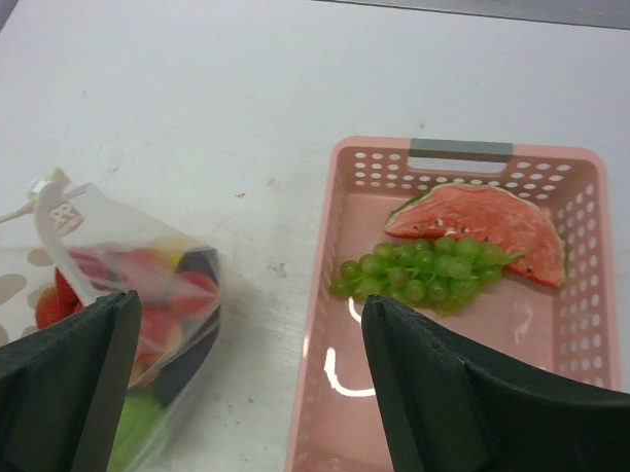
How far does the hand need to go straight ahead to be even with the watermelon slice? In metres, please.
0.195 metres more.

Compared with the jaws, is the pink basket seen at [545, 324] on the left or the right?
Right, that's it.

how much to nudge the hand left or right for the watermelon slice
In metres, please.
Something like 0.181 metres right.

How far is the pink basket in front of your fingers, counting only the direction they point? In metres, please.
Approx. 0.111 metres.

